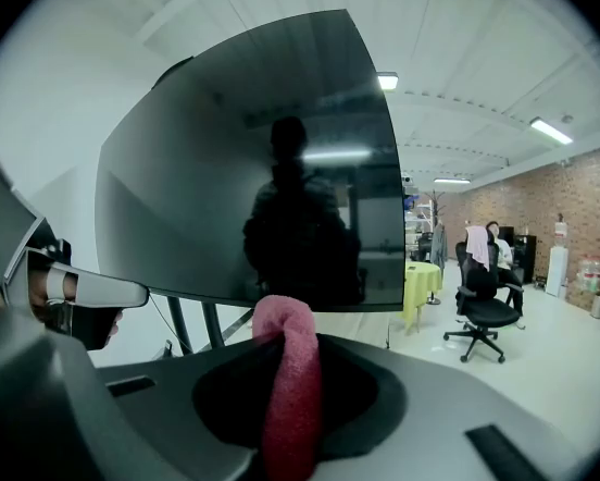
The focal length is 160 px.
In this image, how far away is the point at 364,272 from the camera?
235 millimetres

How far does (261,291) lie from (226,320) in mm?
1761

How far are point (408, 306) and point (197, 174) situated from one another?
196.9cm

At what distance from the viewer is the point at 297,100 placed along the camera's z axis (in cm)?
24.1

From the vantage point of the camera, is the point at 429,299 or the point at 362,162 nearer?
the point at 362,162

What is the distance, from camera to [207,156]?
0.938 feet

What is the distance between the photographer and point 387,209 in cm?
22.4

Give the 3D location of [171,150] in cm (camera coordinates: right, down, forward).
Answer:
(-30.7, -21.9, 31.1)

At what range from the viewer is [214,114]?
0.279 meters

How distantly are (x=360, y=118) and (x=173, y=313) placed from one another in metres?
0.852

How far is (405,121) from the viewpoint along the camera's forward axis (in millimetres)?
2038

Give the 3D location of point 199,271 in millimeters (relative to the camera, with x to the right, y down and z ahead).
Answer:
(-208, 62, 306)

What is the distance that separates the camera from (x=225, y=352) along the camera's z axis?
63 millimetres

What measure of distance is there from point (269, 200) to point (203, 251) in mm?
169

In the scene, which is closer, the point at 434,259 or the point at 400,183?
the point at 400,183

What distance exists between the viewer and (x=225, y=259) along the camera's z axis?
288 millimetres

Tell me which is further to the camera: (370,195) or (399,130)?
(399,130)
